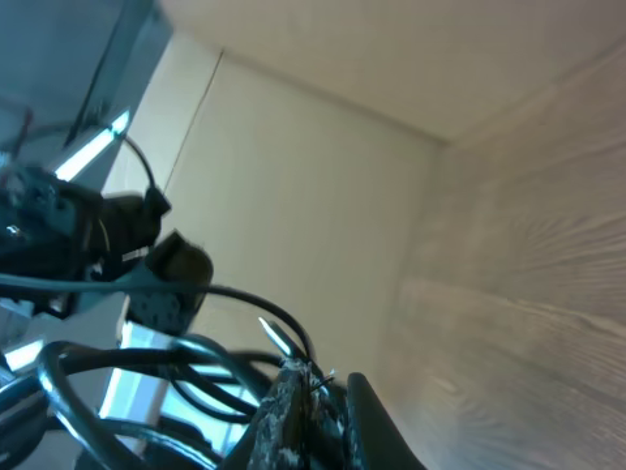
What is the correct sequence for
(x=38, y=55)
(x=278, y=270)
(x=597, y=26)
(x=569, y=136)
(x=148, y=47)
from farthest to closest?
(x=148, y=47) → (x=38, y=55) → (x=278, y=270) → (x=569, y=136) → (x=597, y=26)

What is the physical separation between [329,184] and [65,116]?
3024mm

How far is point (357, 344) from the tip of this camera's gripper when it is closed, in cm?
107.0

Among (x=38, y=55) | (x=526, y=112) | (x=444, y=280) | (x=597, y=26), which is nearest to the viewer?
(x=597, y=26)

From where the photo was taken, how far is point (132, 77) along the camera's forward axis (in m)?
3.569

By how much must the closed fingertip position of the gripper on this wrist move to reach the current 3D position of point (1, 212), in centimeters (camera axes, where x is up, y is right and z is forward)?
(4.9, -20.6, 19.0)

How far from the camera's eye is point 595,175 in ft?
1.675

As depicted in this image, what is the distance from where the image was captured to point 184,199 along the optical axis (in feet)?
3.687

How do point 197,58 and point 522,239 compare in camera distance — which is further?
point 197,58

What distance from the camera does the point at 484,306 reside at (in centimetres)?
67.2

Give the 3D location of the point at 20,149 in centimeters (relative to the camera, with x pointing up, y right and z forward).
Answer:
(63.3, -216.2, 324.1)

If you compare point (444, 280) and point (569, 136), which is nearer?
point (569, 136)

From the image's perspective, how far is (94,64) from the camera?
11.253ft

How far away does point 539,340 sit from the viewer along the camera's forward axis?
1.700ft

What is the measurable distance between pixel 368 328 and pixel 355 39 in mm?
708

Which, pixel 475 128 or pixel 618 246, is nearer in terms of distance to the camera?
pixel 618 246

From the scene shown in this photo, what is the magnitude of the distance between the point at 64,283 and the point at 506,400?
1.719ft

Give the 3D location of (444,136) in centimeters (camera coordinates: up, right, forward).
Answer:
(25.3, 33.8, 107.1)

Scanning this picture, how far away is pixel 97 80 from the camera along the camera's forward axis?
11.281 feet

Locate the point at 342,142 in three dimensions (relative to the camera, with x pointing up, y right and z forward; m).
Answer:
(0.249, 0.081, 1.146)

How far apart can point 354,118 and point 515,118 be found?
47.1 centimetres

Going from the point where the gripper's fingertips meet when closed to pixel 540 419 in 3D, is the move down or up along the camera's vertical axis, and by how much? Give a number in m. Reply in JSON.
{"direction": "down", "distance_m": 0.178}

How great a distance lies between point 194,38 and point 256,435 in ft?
3.810

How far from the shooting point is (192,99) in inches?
44.82

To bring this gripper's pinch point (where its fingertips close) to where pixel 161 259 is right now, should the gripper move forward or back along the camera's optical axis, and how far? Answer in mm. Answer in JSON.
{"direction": "forward", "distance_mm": 298}

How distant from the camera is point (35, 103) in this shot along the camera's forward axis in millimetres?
3264

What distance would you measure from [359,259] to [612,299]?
2.421ft
